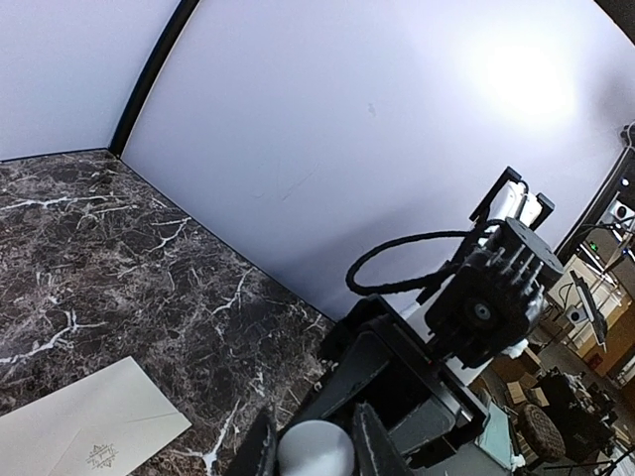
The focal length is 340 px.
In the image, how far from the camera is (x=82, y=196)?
523mm

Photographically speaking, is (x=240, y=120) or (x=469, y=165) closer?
(x=469, y=165)

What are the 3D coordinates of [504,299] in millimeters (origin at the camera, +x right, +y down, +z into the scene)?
(68, 21, 105)

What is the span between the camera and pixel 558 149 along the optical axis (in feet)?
1.824

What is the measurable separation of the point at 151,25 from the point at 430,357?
0.821 meters

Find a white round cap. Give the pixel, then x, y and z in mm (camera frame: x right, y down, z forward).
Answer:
(316, 448), at (2, 58, 83)

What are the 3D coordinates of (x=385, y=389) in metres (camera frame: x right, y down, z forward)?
(0.038, 0.075, 0.156)

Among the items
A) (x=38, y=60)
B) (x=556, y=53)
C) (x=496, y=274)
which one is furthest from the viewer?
(x=556, y=53)

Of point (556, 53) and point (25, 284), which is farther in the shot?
point (556, 53)

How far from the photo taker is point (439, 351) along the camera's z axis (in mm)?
163

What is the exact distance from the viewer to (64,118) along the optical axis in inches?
22.13

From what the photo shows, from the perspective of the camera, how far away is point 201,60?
0.683m

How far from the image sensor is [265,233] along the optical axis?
0.755m

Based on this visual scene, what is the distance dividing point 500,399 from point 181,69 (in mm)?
3451

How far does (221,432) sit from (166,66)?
2.551ft

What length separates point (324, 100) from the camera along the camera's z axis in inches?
25.55

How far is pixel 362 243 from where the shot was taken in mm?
708

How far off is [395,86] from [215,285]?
503 millimetres
